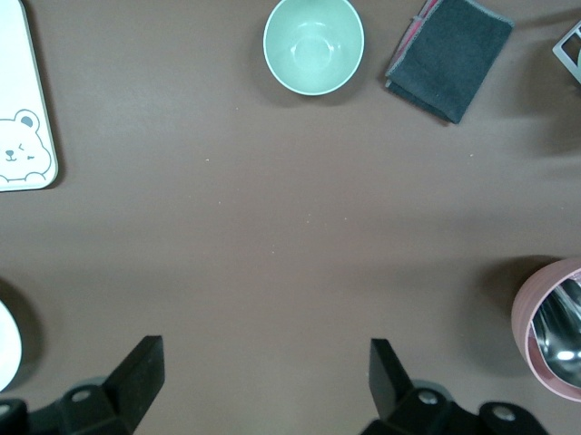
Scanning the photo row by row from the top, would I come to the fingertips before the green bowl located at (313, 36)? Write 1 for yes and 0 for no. 0.
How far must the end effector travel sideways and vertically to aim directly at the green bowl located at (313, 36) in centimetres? Translate 4.1 cm to the right and 26.1 cm up.
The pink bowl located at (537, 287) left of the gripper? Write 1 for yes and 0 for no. 0
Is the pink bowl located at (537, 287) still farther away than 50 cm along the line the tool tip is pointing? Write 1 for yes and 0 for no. 0
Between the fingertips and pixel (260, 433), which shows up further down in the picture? In the picture, pixel (260, 433) appears further down.
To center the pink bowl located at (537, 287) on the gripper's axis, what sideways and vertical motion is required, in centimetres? The sideways and vertical offset from the gripper's axis to the pink bowl located at (537, 287) is 33.2 cm to the right and 6.3 cm down.
